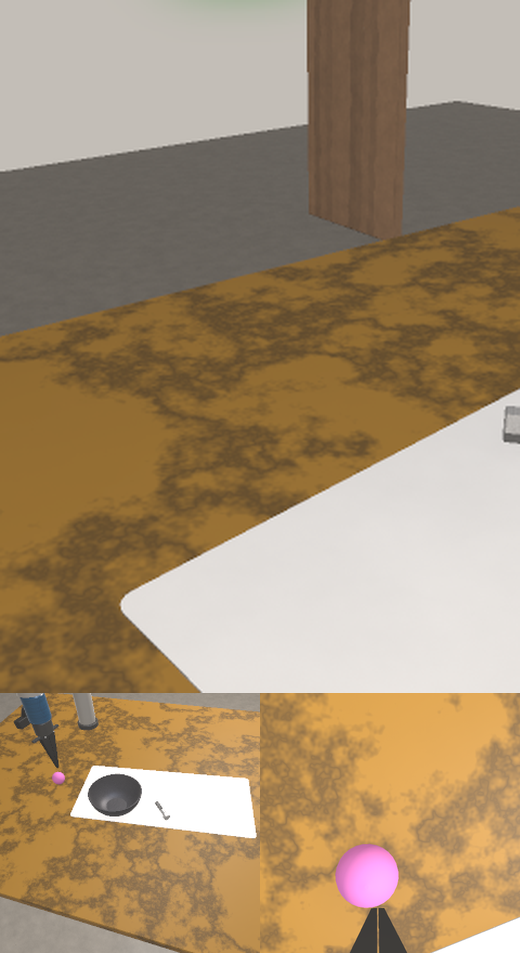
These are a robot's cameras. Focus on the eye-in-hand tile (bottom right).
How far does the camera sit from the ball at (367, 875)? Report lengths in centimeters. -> Around 16.6 cm
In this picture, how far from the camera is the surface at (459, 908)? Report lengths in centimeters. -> Around 21.9 cm
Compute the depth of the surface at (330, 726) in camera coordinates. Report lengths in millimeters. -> Around 191 mm
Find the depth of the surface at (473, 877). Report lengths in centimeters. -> Around 21.5 cm
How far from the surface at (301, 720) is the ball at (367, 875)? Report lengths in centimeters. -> Around 11.6 cm
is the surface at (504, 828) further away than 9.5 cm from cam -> Yes
